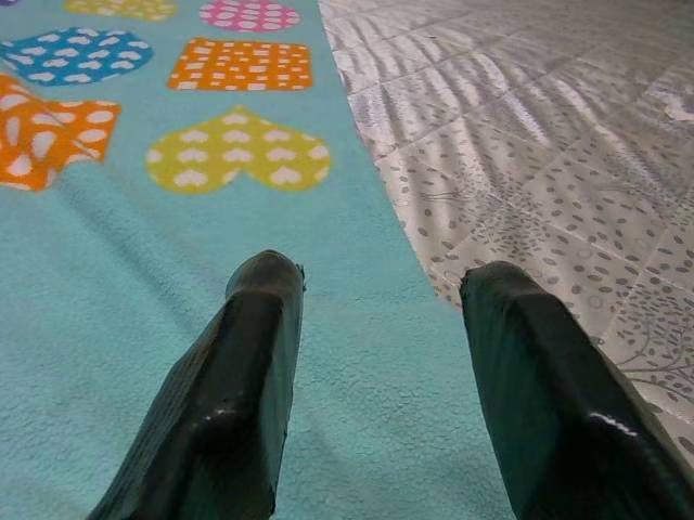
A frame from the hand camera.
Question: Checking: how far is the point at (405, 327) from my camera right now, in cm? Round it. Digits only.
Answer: 23

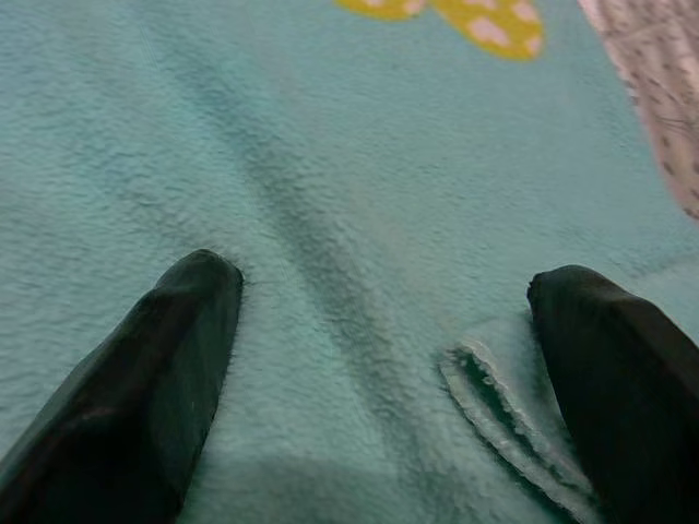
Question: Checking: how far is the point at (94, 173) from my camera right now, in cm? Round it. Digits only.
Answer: 9

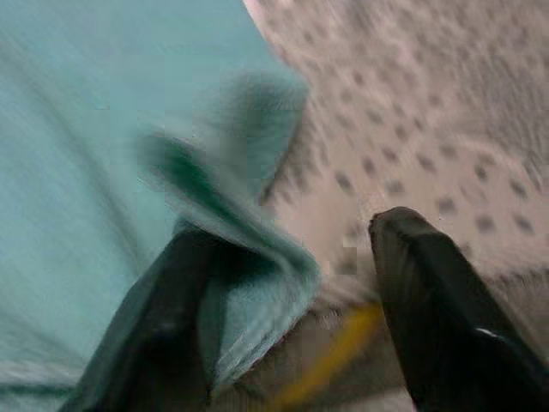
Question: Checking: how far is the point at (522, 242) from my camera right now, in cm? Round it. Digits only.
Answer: 14

